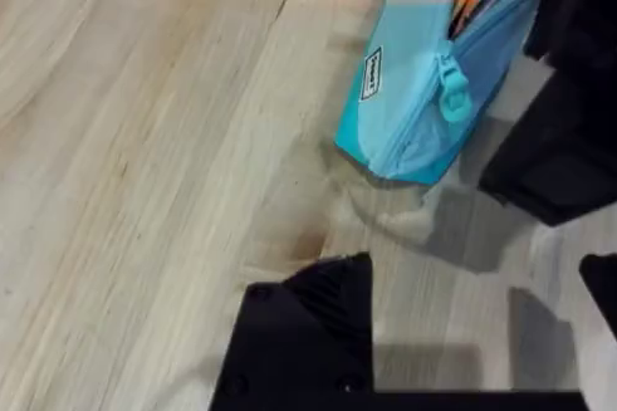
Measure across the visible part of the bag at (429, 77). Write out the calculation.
Physical span ≈ 8.9 cm
Edges: (365, 50), (488, 102)
Apparent span = √((488 − 365)² + (102 − 50)²) = 134 px
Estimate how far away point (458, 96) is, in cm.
25.3
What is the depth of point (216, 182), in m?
0.314
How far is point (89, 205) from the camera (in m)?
0.305
